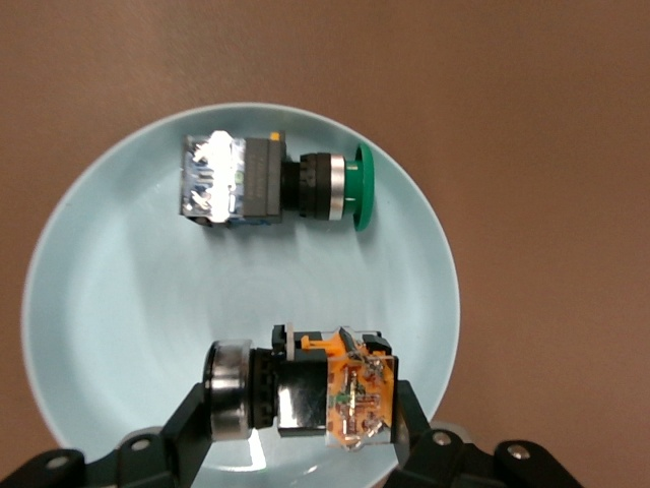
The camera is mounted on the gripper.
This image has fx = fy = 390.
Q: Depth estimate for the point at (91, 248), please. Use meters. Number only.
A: 0.174
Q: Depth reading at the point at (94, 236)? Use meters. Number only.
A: 0.173
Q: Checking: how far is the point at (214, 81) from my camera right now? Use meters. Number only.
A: 0.185
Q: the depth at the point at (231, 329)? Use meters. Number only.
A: 0.184
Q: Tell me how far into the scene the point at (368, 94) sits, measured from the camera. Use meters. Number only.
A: 0.194
